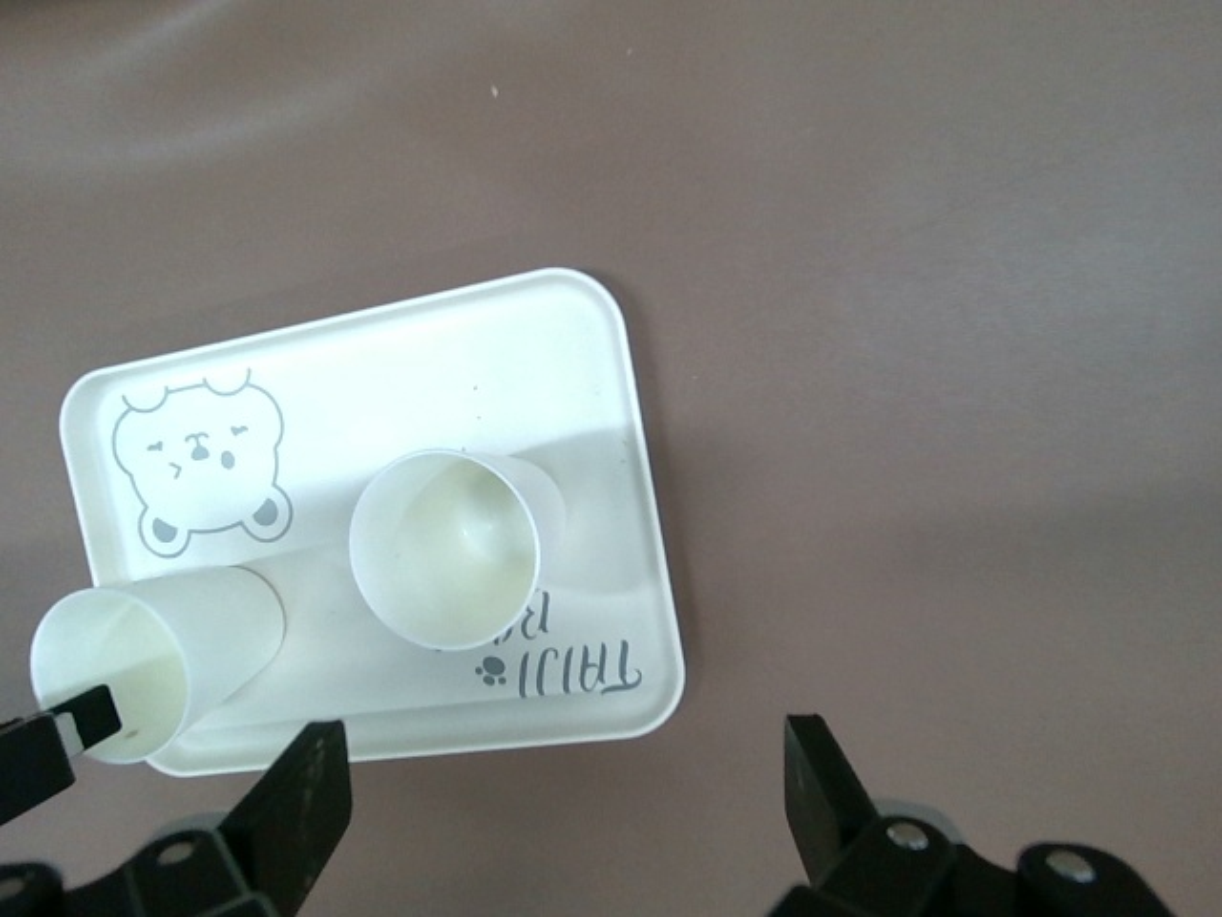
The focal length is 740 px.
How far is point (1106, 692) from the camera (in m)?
0.32
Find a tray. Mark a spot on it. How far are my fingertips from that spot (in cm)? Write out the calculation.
Where the fingertips would meet: at (567, 730), depth ≈ 16.4 cm
Tray: at (480, 365), depth ≈ 35.2 cm
Forward = object depth - fingertip depth = 35.2 - 16.4 = 18.8 cm
Right of the fingertips ≈ -5.4 cm
Down from the fingertips ≈ -10.5 cm
Distance = √(forward² + right² + down²) = √(18.8² + (-5.4)² + (-10.5)²) = 22.2 cm
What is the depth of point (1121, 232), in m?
0.30
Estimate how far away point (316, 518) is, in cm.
37.7
